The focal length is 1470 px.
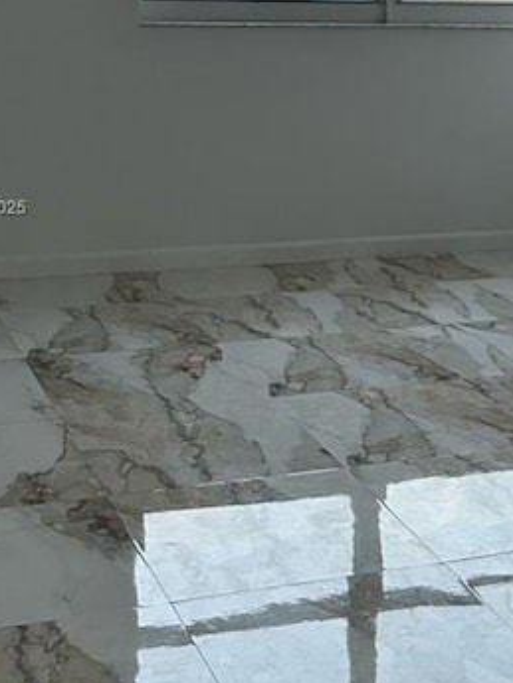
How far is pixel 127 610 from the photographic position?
2.78 meters

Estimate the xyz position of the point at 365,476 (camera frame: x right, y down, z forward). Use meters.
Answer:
(0.25, 0.31, 3.43)

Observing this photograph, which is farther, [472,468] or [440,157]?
[440,157]

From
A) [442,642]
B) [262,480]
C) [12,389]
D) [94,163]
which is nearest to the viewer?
[442,642]

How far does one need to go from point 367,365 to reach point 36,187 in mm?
1503

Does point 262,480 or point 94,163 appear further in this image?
point 94,163

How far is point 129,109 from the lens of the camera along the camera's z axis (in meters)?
5.14

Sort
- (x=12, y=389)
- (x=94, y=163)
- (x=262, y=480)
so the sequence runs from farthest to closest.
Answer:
(x=94, y=163), (x=12, y=389), (x=262, y=480)

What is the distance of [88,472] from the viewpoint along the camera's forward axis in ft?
11.3

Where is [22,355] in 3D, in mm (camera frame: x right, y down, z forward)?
(-663, 34, 4310)

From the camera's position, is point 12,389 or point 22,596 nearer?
point 22,596

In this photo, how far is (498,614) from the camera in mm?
2752

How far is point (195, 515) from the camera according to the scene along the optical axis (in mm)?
3205

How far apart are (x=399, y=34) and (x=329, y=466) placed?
2380 mm

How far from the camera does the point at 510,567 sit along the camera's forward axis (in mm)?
2951

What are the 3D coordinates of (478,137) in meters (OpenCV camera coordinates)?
(0.85, -0.78, 5.56)

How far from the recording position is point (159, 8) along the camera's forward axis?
5146 mm

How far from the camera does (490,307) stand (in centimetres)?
483

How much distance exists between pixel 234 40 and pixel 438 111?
0.85 meters

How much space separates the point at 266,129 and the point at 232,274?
0.54 m

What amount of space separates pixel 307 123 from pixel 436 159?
537 millimetres

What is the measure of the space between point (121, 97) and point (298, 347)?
4.18ft

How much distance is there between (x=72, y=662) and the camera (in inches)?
102
